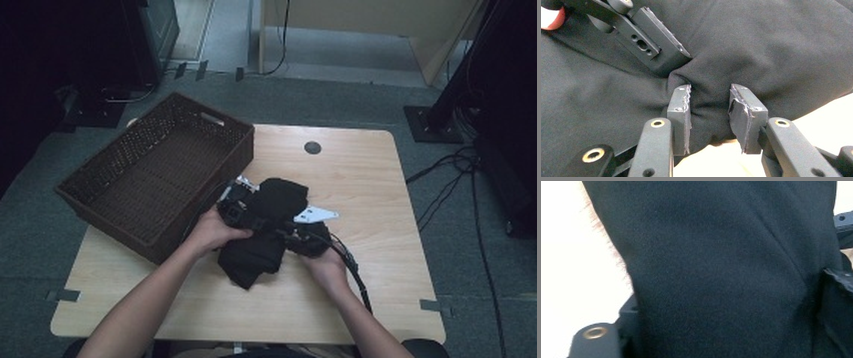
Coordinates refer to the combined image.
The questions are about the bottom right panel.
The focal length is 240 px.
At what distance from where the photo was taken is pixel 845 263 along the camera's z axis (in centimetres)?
12.6

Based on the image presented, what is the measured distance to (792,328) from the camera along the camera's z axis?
8.5cm

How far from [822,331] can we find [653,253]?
2.80 inches

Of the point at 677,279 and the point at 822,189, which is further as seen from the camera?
the point at 822,189

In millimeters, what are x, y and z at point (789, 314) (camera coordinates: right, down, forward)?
(34, 17, 85)

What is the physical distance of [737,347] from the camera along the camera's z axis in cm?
7.7

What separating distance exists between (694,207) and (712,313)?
38 mm

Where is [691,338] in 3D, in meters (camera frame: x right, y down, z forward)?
(-0.002, 0.022, 0.076)

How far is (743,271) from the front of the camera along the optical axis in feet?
0.276

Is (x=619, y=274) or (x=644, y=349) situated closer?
(x=644, y=349)

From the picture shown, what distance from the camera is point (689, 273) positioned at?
81 mm

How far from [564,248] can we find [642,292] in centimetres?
4.9

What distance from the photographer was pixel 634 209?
0.295 ft

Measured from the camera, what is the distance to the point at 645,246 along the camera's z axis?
8.5 centimetres

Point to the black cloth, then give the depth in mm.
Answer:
[724, 282], 81 mm

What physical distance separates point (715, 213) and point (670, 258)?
0.076 feet

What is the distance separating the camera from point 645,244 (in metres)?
0.085
